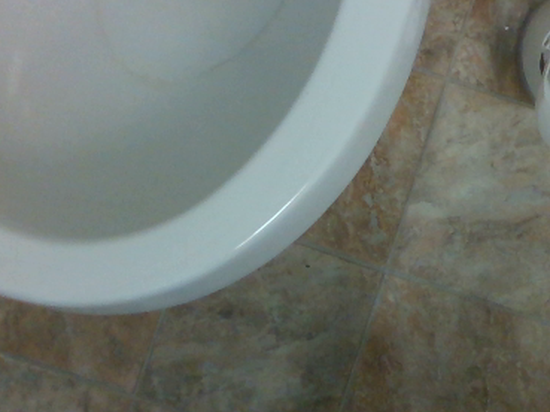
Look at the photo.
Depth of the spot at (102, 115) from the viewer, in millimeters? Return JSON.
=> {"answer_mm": 683}
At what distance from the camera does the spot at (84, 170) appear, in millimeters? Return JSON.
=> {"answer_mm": 651}
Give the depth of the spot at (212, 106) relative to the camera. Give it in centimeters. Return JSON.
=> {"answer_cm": 67.4}
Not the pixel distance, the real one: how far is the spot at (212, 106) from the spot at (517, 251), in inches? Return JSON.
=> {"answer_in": 14.5}
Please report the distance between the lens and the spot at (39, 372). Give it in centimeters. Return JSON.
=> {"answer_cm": 92.7}
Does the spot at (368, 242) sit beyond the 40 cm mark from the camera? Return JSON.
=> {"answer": true}
